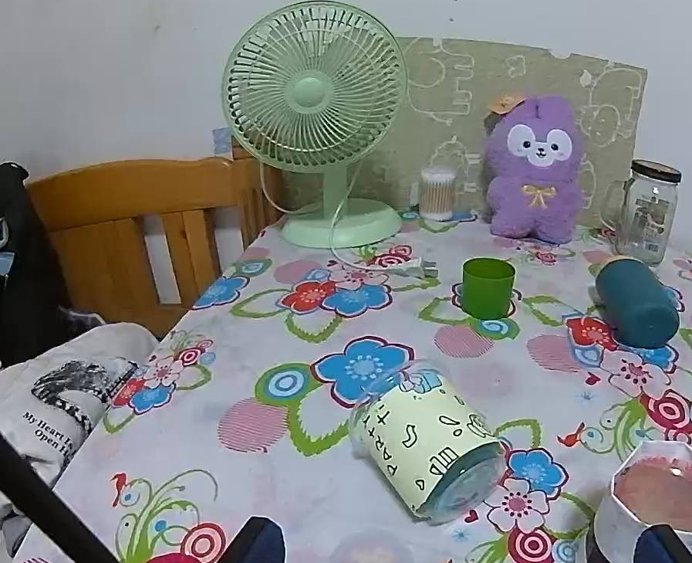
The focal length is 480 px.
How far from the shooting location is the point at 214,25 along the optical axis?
0.703 m

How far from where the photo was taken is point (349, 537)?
246 mm

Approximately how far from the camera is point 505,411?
330 millimetres

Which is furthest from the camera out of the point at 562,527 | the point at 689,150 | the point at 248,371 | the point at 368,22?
the point at 689,150

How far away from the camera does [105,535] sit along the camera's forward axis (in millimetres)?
257

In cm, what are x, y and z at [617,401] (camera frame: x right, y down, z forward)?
(21.6, 9.0, 32.5)

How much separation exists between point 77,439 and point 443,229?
1.851 feet

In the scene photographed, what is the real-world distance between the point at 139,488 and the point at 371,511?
0.554 ft

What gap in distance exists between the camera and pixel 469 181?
2.403ft

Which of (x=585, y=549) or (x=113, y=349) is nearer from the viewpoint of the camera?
(x=585, y=549)

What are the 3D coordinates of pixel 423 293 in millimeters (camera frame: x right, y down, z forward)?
(82, 13, 505)

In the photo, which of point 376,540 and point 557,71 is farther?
point 557,71

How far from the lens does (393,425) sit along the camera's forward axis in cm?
25.0

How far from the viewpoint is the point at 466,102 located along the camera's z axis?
26.91 inches

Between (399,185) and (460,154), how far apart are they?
11.1cm

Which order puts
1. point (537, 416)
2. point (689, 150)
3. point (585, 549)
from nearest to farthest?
point (585, 549) < point (537, 416) < point (689, 150)

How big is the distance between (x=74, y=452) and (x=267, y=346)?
0.275 m

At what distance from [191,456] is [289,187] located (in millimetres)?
554

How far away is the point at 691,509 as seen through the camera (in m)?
0.152

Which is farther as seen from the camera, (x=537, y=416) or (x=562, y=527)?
(x=537, y=416)

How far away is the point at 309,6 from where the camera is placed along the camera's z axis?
1.590 ft

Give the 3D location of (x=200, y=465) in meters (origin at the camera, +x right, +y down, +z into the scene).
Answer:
(-0.108, 0.122, 0.309)

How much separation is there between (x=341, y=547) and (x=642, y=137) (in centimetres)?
72.0
